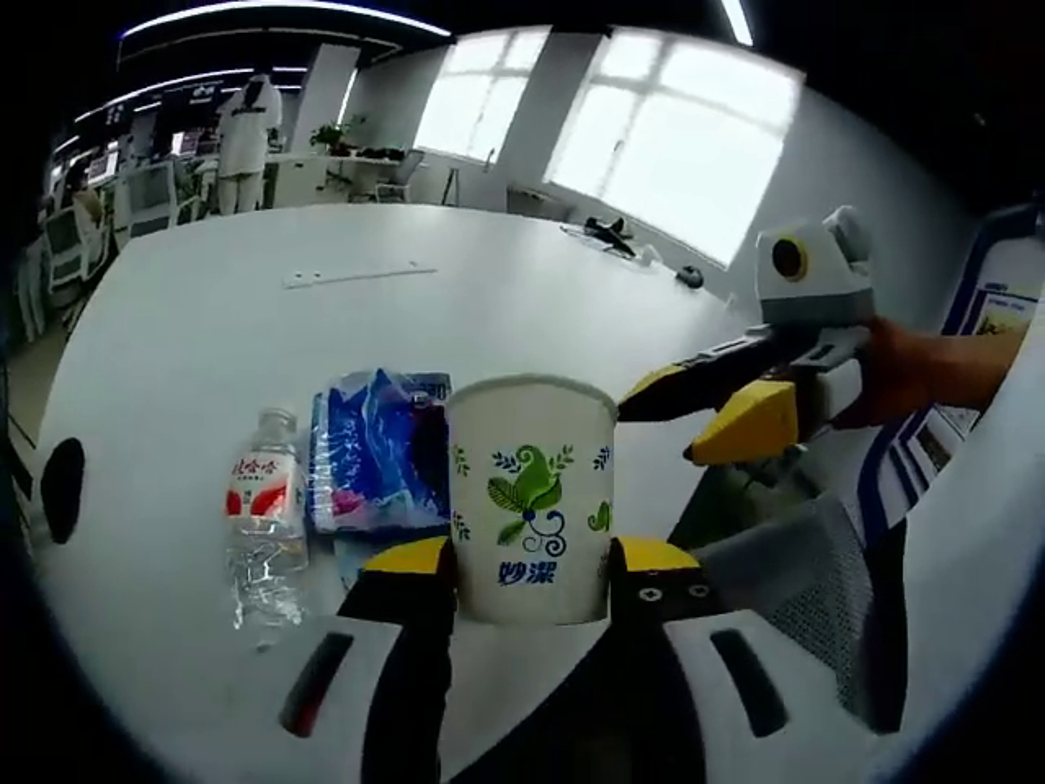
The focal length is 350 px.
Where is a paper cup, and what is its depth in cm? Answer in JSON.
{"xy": [531, 436], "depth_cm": 10.2}
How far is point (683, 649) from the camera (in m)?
0.051
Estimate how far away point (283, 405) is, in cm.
25.7
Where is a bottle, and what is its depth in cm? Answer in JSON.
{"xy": [266, 556], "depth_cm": 12.7}
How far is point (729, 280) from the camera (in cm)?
201.0
